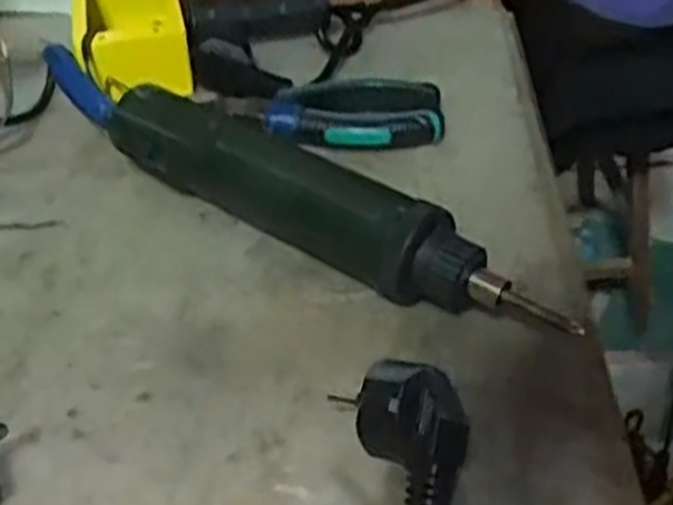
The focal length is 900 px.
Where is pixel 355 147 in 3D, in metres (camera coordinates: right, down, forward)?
(0.010, -0.053, 0.457)

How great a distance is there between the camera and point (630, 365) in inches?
57.93

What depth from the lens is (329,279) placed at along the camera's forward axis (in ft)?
1.301

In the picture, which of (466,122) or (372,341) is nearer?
(372,341)

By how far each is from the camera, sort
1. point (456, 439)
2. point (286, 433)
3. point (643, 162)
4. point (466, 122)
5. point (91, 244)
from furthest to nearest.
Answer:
point (643, 162), point (466, 122), point (91, 244), point (286, 433), point (456, 439)

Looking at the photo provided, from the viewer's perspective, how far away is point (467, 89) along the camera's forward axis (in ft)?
1.592

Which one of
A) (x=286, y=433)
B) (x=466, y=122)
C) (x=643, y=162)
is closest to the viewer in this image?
(x=286, y=433)

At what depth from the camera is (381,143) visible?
17.99 inches

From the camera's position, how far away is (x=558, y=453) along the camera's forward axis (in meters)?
0.324

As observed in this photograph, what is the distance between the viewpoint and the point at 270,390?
1.156 ft

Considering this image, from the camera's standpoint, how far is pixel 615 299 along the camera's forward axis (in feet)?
4.829

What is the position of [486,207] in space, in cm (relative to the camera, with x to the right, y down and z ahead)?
(7.2, -2.1, 42.9)

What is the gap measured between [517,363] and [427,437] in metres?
0.073

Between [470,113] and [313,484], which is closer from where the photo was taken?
[313,484]

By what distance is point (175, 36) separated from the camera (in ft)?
1.592

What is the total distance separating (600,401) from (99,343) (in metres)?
0.204

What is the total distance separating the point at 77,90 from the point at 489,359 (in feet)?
0.837

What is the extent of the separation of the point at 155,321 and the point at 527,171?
0.197 meters

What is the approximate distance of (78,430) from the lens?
34.1 cm

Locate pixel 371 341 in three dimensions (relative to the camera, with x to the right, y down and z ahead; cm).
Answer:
(1.4, 3.7, 37.0)

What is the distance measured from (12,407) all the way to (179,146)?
139 mm

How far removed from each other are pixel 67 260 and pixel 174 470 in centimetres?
13.4

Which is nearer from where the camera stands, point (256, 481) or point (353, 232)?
point (256, 481)
